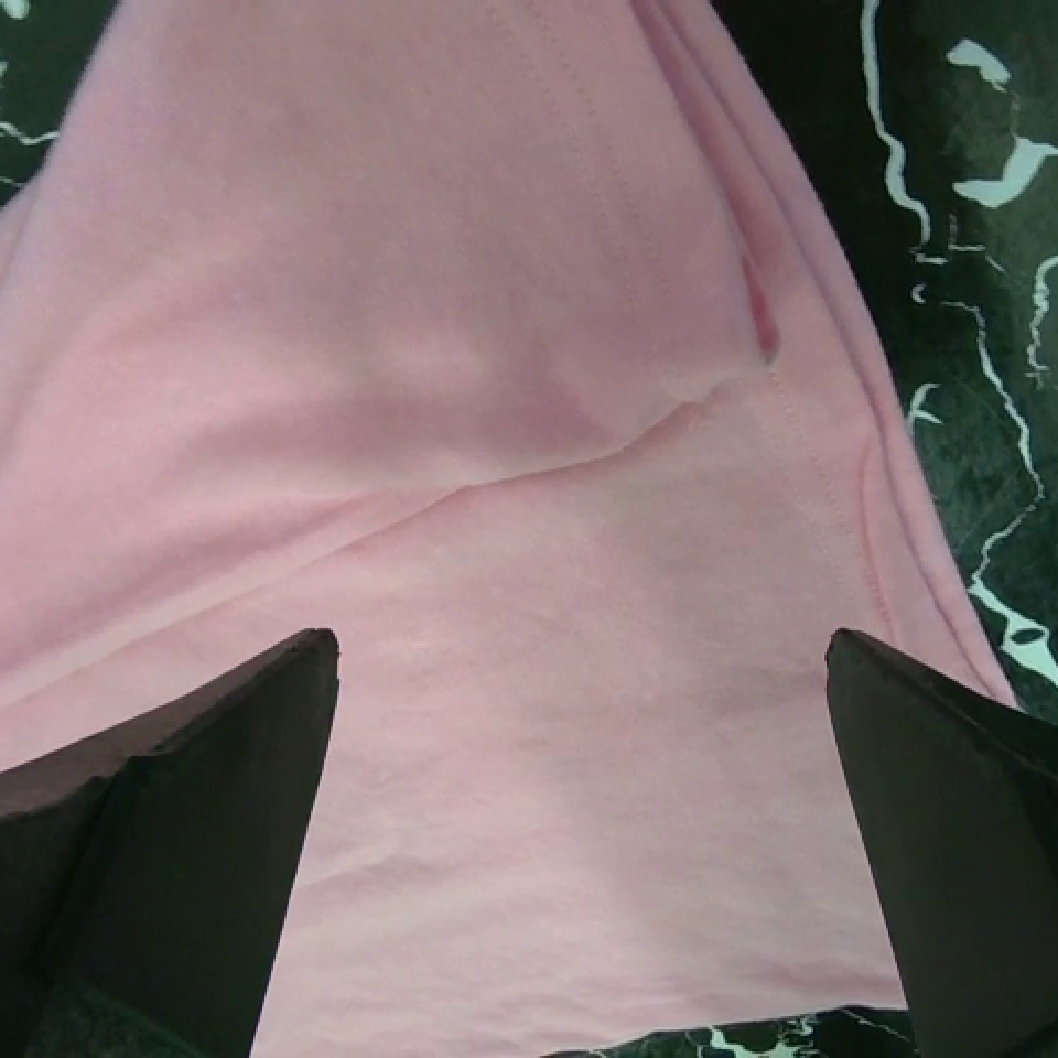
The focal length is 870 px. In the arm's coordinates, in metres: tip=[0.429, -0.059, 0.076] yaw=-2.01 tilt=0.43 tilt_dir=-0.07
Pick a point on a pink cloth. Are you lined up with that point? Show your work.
Pink cloth: at (426, 329)
Going straight down, the gripper lands at: (625, 497)
Gap right in the image ≈ -0.042 m
Gap up in the image ≈ 0.041 m
Image right, in the arm's axes = (cos(yaw), sin(yaw)) = (cos(-2.01), sin(-2.01)) = (-0.425, -0.905)
Image up, in the arm's axes = (-sin(yaw), cos(yaw)) = (0.905, -0.425)
Move = gap right × image right + gap up × image up = -0.042 × (-0.425, -0.905) + 0.041 × (0.905, -0.425) = (0.055, 0.021) m
Target = tip + move = (0.429, -0.059) + (0.055, 0.021) = (0.484, -0.038) m
Length of the move = √(0.055² + 0.021²) = 0.059 m
Lined up (within 0.02 m)? 0.059 ≥ 0.02, so no
